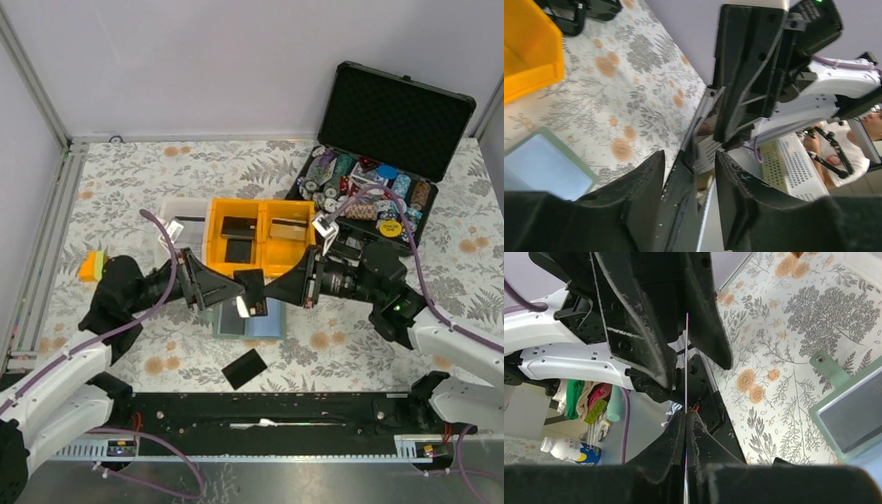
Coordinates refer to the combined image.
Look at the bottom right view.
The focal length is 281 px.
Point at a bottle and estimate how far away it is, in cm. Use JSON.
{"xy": [563, 450], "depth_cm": 76.8}
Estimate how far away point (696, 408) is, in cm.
52.2
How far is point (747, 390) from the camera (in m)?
0.449
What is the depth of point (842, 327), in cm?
35.7
